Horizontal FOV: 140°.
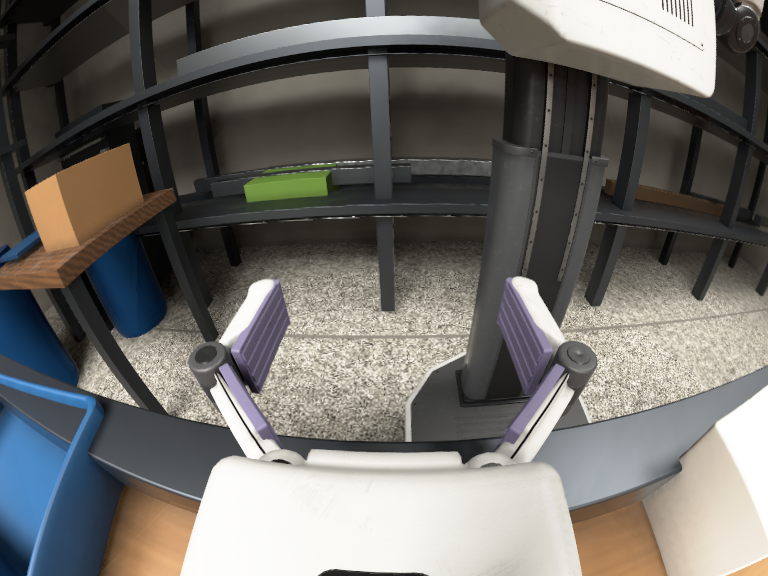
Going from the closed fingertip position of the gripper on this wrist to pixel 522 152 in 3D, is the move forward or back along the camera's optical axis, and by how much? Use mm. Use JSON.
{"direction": "forward", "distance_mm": 308}

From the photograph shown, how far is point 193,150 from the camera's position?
1.85 meters

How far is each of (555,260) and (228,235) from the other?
1965mm

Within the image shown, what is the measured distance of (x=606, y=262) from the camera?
4.501 feet

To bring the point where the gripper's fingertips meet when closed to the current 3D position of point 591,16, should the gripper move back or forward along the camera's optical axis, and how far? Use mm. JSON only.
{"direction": "forward", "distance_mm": 42}

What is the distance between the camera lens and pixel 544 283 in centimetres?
58.8

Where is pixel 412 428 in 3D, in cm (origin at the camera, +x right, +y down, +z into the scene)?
(7.5, 37.1, 77.4)

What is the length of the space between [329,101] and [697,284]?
2862 millimetres

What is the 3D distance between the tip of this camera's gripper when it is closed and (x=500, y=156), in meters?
0.46

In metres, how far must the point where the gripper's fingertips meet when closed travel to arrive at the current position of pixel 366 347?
1.28

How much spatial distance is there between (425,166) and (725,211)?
6.837 ft

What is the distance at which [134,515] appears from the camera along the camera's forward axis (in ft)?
0.34

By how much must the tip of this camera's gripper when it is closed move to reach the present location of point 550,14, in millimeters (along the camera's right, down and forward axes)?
(156, -267, 54)

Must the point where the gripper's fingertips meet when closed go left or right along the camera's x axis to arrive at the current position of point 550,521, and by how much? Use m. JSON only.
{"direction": "right", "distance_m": 0.025}

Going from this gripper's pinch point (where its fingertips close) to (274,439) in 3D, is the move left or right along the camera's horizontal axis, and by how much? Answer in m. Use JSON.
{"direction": "left", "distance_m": 0.034}

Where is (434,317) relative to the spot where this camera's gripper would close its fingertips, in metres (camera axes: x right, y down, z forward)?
(0.246, 0.140, 1.403)

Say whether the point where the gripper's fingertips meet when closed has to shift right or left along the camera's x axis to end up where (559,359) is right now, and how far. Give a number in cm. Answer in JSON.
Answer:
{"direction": "right", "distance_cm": 5.1}

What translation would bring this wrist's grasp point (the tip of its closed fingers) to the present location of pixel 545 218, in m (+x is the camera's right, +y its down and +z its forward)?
(0.288, -0.131, 0.373)

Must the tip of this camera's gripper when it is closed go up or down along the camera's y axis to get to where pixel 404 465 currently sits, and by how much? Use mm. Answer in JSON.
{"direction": "down", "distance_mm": 30}

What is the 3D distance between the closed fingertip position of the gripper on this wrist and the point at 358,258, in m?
1.94
